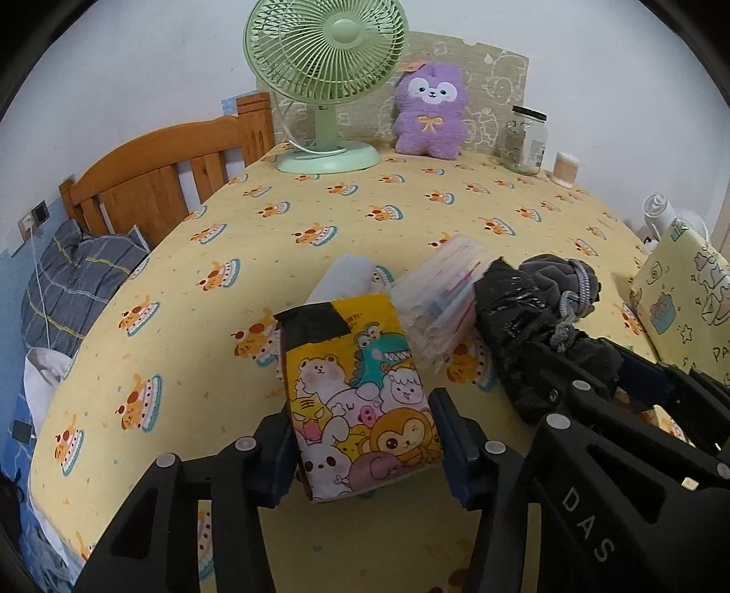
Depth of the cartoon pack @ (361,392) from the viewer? 9.3 centimeters
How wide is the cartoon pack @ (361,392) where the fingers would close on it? 4.8 centimeters
